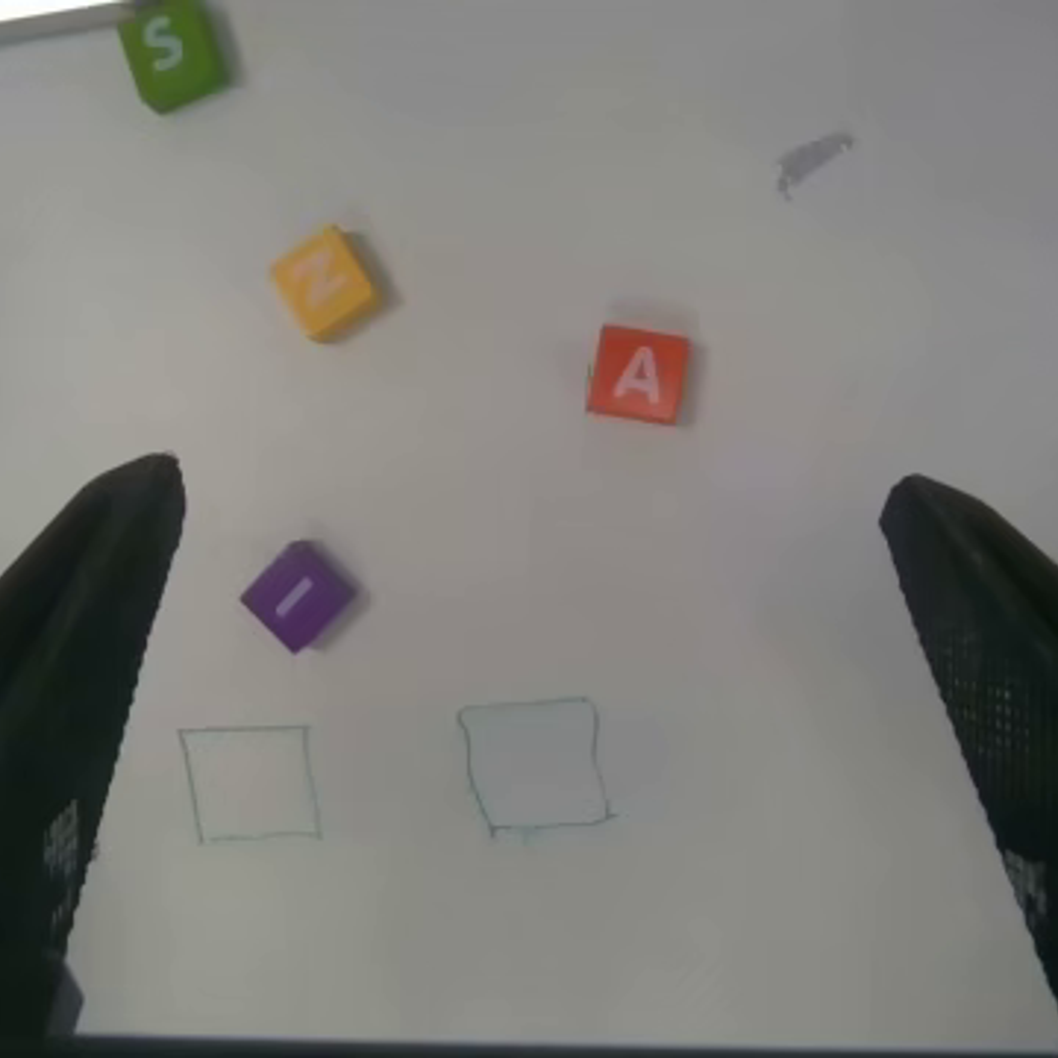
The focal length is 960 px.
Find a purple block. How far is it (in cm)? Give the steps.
Location: (298, 598)
Edges: (268, 626), (330, 564)
Apparent size = sqrt((330 - 268)**2 + (626 - 564)**2) = 88 px
Real size ~ 3.2 cm
Distance from the camera = focal length * real size / apparent size = 960 * 3.2 / 88 = 34.9 cm
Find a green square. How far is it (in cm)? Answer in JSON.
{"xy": [174, 57], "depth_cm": 33.4}
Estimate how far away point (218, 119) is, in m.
0.351
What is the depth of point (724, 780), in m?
0.344
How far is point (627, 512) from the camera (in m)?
0.341
